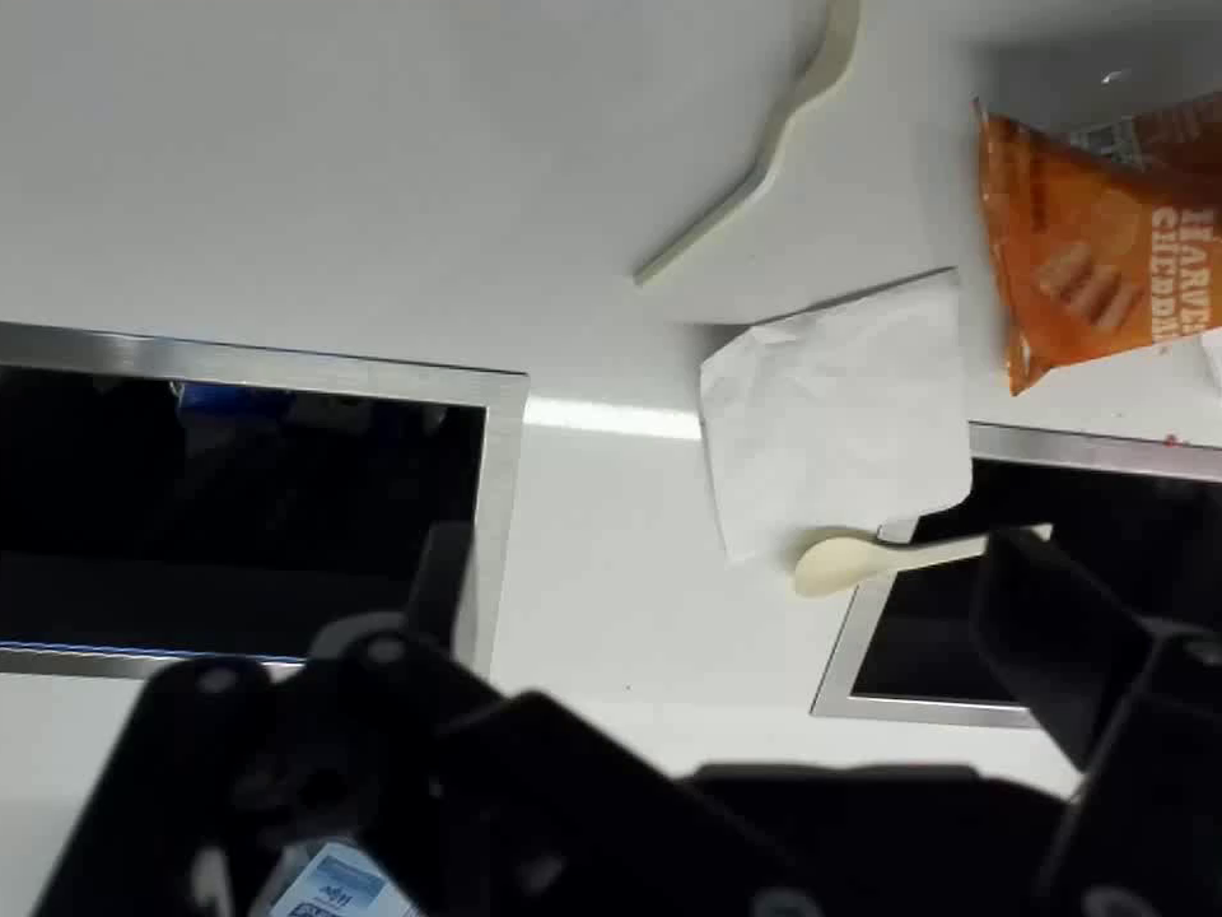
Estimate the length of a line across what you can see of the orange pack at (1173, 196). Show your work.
Actual span ≈ 8.6 cm
Endpoints: (1163, 109), (1191, 335)
Span in the image = sqrt((1191 - 1163)^2 + (335 - 109)^2) = 228 px
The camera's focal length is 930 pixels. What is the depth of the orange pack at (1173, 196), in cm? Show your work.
Depth = focal length * actual span / span in the image = 930 * 8.6 / 228 = 35.1 cm
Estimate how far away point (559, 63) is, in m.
0.349
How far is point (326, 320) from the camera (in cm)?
39.4
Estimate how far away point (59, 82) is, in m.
0.342
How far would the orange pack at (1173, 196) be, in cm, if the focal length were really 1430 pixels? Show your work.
Depth = focal length * actual span / span in the image = 1430 * 8.6 / 228 = 53.9 cm
